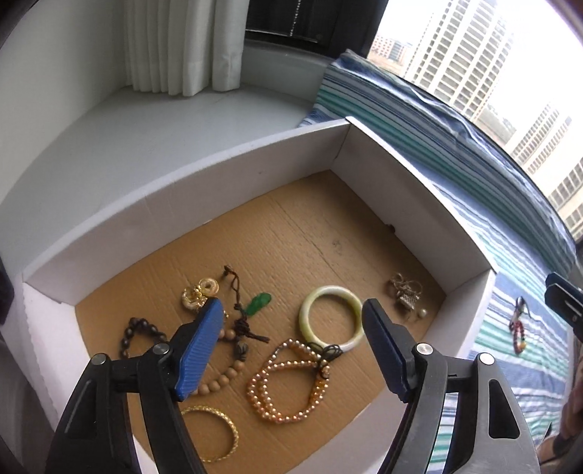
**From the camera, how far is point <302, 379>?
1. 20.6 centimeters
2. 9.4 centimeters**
1

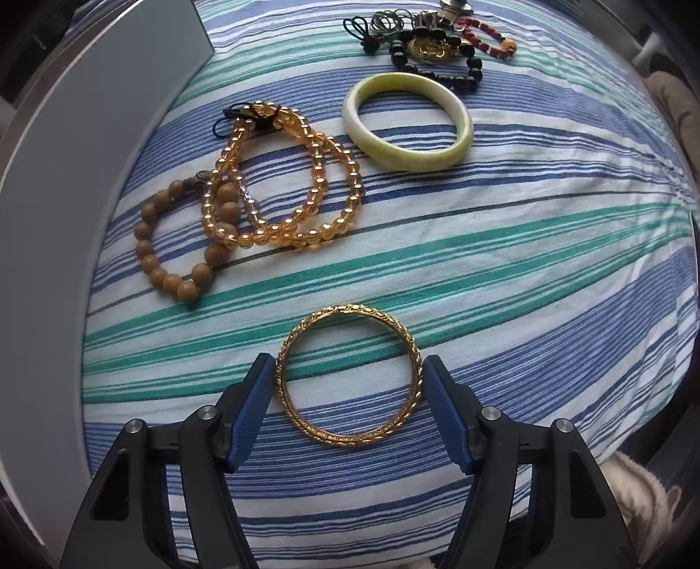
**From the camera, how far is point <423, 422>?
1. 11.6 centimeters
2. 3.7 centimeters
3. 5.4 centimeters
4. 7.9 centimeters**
1

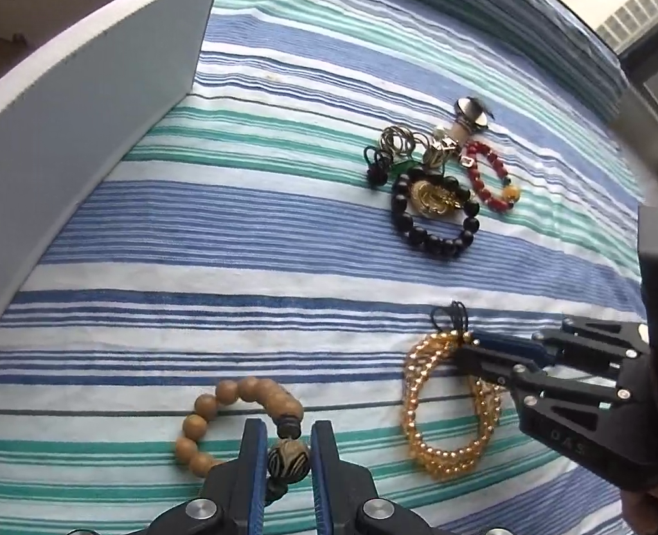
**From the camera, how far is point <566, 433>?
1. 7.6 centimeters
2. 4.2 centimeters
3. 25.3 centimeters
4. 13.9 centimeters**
4

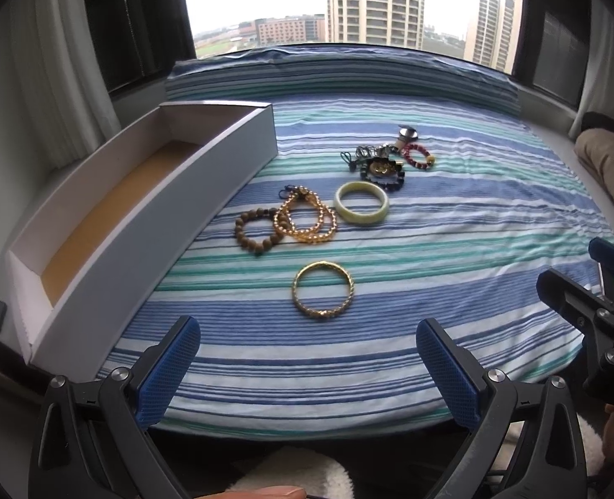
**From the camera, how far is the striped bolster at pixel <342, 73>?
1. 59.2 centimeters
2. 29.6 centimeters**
1

